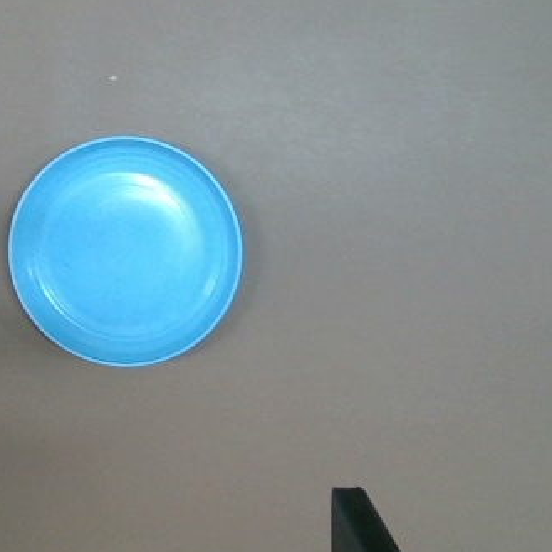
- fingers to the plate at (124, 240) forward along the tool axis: 40.0 cm
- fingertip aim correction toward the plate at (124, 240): 3.6 cm left; 3.4 cm up
